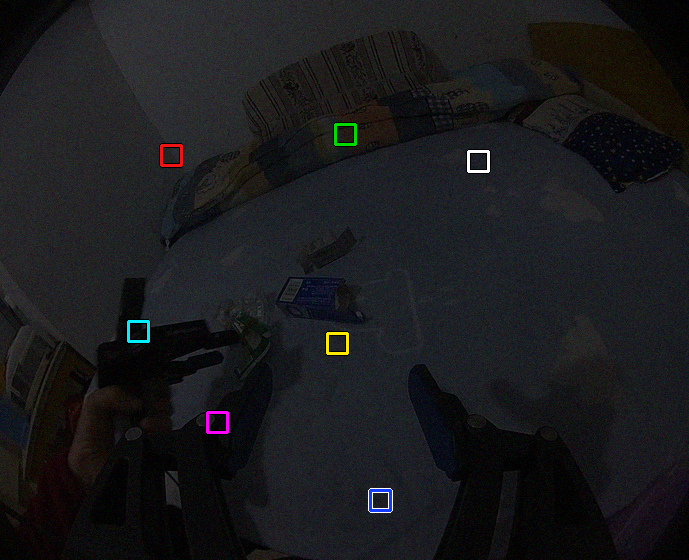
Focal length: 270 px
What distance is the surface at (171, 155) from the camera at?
about 107.0 cm

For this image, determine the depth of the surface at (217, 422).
about 7.2 cm

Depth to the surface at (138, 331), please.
about 19.0 cm

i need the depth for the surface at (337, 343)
about 31.0 cm

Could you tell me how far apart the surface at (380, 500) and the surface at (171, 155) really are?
about 161.3 cm

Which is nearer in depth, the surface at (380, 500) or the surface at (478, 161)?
the surface at (380, 500)

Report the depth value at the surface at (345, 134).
about 70.8 cm

